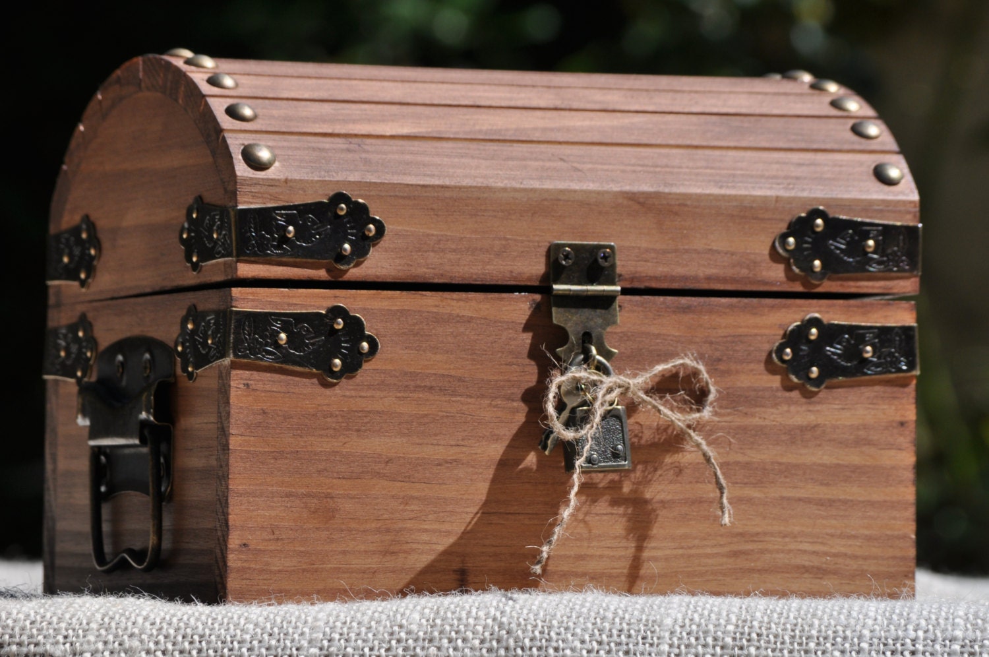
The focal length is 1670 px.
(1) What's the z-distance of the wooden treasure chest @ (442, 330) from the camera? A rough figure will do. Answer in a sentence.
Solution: In camera coordinates, the wooden treasure chest @ (442, 330) has a depth of 52 centimeters.
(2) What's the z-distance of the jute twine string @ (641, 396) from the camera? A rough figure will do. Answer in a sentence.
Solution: In camera coordinates, the jute twine string @ (641, 396) has a depth of 52 centimeters.
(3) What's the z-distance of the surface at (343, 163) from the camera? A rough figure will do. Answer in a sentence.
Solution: In camera coordinates, the surface at (343, 163) has a depth of 52 centimeters.
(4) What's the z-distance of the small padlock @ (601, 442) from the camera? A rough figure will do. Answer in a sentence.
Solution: In camera coordinates, the small padlock @ (601, 442) has a depth of 53 centimeters.
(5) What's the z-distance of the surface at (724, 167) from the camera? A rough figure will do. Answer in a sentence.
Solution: In camera coordinates, the surface at (724, 167) has a depth of 55 centimeters.
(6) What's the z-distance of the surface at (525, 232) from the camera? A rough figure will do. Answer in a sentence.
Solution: In camera coordinates, the surface at (525, 232) has a depth of 53 centimeters.
